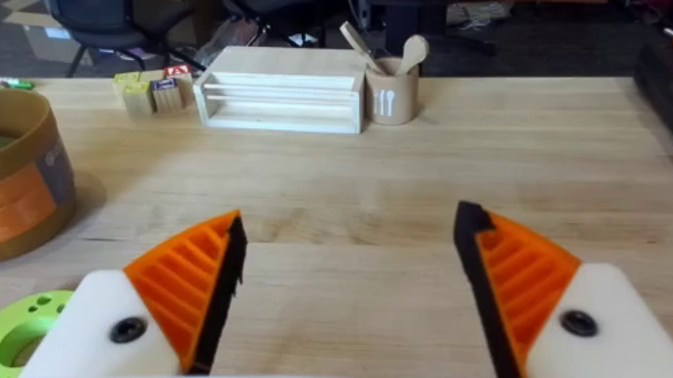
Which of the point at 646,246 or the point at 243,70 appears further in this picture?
the point at 243,70

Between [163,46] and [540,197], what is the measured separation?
2091 mm

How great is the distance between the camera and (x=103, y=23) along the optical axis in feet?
6.769

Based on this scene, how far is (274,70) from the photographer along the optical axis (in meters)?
0.569

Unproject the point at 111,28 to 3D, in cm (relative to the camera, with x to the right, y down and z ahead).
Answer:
(-94.6, -67.5, 206.2)

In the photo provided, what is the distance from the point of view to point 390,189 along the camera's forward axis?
0.472m

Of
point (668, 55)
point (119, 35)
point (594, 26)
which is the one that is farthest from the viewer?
point (594, 26)

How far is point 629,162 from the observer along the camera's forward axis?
50.3cm

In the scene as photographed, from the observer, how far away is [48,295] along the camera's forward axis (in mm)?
351

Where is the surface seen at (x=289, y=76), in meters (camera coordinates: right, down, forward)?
(-0.054, -0.128, 0.559)

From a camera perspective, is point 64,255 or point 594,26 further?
point 594,26

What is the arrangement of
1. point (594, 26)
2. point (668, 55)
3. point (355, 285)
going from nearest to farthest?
point (355, 285)
point (668, 55)
point (594, 26)

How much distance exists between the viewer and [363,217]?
1.446 ft

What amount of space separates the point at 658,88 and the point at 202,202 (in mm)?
528

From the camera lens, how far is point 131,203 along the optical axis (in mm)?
457

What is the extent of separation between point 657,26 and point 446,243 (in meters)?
3.391

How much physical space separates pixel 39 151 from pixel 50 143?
0.52 inches

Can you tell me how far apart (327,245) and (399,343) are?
0.109m

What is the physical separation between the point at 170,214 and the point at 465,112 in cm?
35.4

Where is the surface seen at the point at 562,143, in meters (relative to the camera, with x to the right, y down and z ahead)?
(0.247, -0.050, 0.530)

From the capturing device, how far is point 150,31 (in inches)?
82.57

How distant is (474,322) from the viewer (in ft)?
1.148

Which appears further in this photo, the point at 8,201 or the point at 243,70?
the point at 243,70
